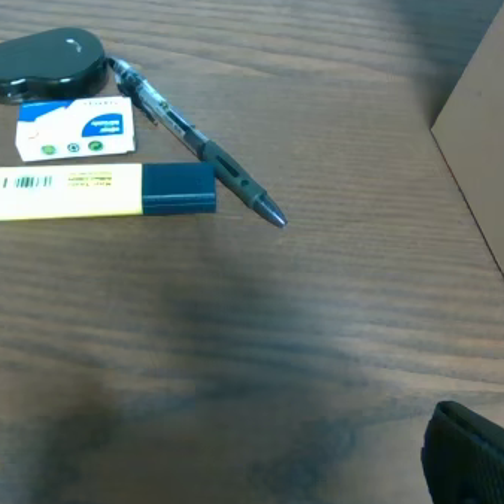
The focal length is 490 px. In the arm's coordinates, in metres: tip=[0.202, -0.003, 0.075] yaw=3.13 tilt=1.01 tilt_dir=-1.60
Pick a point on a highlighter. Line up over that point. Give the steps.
Highlighter: at (84, 190)
Going straight down, the gripper lands at: (187, 483)
Error right in the image: about -0.049 m
Error up in the image: about 0.116 m
Image right, in the arm's axes = (cos(yaw), sin(yaw)) = (cos(3.13), sin(3.13)) = (-1.000, 0.012)
Image up, in the arm's axes = (-sin(yaw), cos(yaw)) = (-0.012, -1.000)
Move = error right * image right + error up * image up = -0.049 * (-1.000, 0.012) + 0.116 * (-0.012, -1.000) = (0.048, -0.117) m
New position = tip + move = (0.202, -0.003) + (0.048, -0.117) = (0.250, -0.120) m
Distance to move = sqrt(0.048^2 + (-0.117)^2) = 0.126 m
Lined up to begin with (within 0.02 m)? 0.126 >= 0.02, so no
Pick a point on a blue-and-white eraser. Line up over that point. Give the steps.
Blue-and-white eraser: at (67, 128)
Going straight down, the gripper lands at: (187, 483)
Error right in the image: about -0.062 m
Error up in the image: about 0.152 m
Image right, in the arm's axes = (cos(yaw), sin(yaw)) = (cos(3.13), sin(3.13)) = (-1.000, 0.012)
Image up, in the arm's axes = (-sin(yaw), cos(yaw)) = (-0.012, -1.000)
Move = error right * image right + error up * image up = -0.062 * (-1.000, 0.012) + 0.152 * (-0.012, -1.000) = (0.060, -0.153) m
New position = tip + move = (0.202, -0.003) + (0.060, -0.153) = (0.262, -0.156) m
Distance to move = sqrt(0.060^2 + (-0.153)^2) = 0.164 m
Lined up to begin with (within 0.02 m)? 0.164 >= 0.02, so no
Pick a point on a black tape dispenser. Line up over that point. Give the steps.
Black tape dispenser: at (43, 66)
Going straight down, the gripper lands at: (187, 483)
Error right in the image: about -0.080 m
Error up in the image: about 0.196 m
Image right, in the arm's axes = (cos(yaw), sin(yaw)) = (cos(3.13), sin(3.13)) = (-1.000, 0.012)
Image up, in the arm's axes = (-sin(yaw), cos(yaw)) = (-0.012, -1.000)
Move = error right * image right + error up * image up = -0.080 * (-1.000, 0.012) + 0.196 * (-0.012, -1.000) = (0.078, -0.197) m
New position = tip + move = (0.202, -0.003) + (0.078, -0.197) = (0.280, -0.200) m
Distance to move = sqrt(0.078^2 + (-0.197)^2) = 0.212 m
Lined up to begin with (within 0.02 m)? 0.212 >= 0.02, so no
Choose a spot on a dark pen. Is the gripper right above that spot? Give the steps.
Dark pen: at (133, 85)
Going straight down, the gripper lands at: (187, 483)
Error right in the image: about -0.034 m
Error up in the image: about 0.194 m
Image right, in the arm's axes = (cos(yaw), sin(yaw)) = (cos(3.13), sin(3.13)) = (-1.000, 0.012)
Image up, in the arm's axes = (-sin(yaw), cos(yaw)) = (-0.012, -1.000)
Move = error right * image right + error up * image up = -0.034 * (-1.000, 0.012) + 0.194 * (-0.012, -1.000) = (0.032, -0.194) m
New position = tip + move = (0.202, -0.003) + (0.032, -0.194) = (0.234, -0.197) m
Distance to move = sqrt(0.032^2 + (-0.194)^2) = 0.197 m
Lined up (within 0.02 m)? 0.197 >= 0.02, so no
